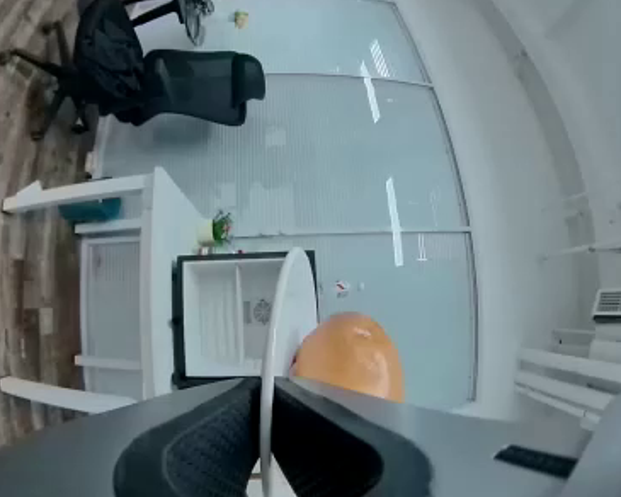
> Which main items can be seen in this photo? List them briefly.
Office chair, white table, plate, rounded orange object, white bin, plant, glass partition
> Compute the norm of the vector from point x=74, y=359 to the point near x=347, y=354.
That's roughly 1.561 m.
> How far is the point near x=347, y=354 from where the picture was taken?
The camera is 0.130 m from the point near x=347, y=354.
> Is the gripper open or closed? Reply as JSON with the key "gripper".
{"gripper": "closed"}
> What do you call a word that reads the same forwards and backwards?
A palindrome
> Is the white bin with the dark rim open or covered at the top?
The white bin is open at the top.
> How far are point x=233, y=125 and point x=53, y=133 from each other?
Around 0.938 m.
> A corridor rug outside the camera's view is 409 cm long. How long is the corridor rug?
The corridor rug is 409 cm long.
